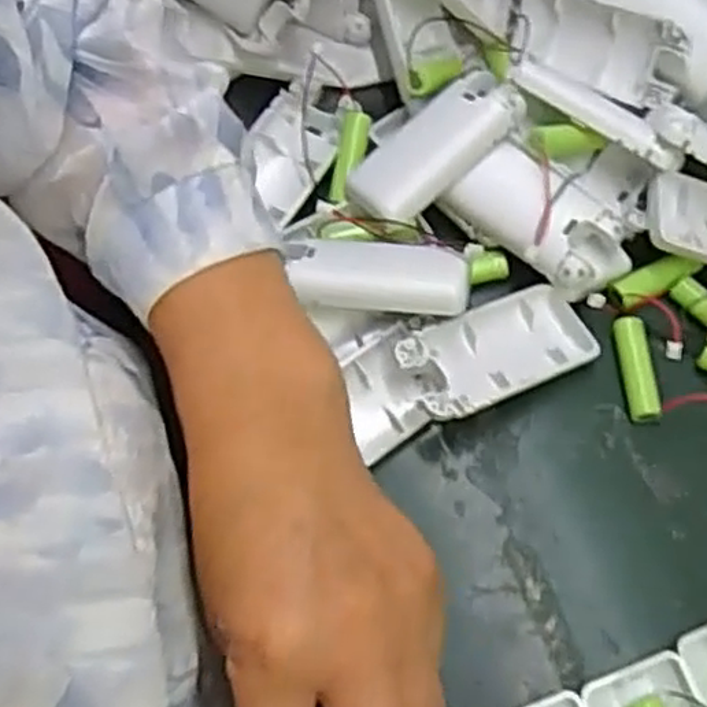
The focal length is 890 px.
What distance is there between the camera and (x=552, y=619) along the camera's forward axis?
0.38 meters

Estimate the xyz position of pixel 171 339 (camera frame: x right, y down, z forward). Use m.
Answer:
(-0.065, -0.006, 0.330)

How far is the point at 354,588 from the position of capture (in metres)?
0.29

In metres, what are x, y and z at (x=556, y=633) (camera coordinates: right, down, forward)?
(0.089, 0.121, 0.379)

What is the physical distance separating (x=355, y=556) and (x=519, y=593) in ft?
0.41

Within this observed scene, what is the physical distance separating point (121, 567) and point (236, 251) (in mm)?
125

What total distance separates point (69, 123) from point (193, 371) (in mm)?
104

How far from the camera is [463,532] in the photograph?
39.9 cm

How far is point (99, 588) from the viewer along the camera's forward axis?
0.858ft

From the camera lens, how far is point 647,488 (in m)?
0.40

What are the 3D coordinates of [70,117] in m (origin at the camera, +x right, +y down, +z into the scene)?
(-0.103, -0.088, 0.337)

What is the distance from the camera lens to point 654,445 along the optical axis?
40.7 centimetres

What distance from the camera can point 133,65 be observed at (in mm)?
336

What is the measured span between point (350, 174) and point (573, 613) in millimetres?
230

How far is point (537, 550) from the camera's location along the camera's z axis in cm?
39.4

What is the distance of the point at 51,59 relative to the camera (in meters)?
0.32
